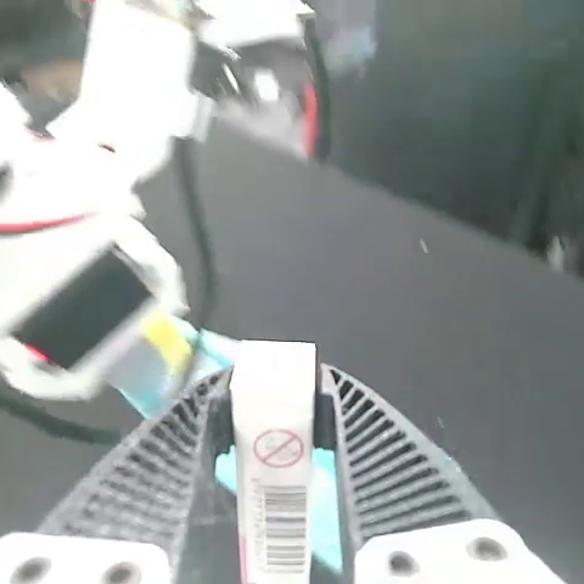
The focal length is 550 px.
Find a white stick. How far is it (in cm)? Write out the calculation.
Location: (275, 462)
Edge pixels: (237, 462), (310, 462)
Span in the image = 310 - 237 = 73 px
True span: about 1.7 cm
Depth = focal length * true span / span in the image = 550 * 1.7 / 73 = 12.8 cm
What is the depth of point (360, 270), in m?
0.48
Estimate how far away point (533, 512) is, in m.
0.33
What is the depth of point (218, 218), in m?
0.53
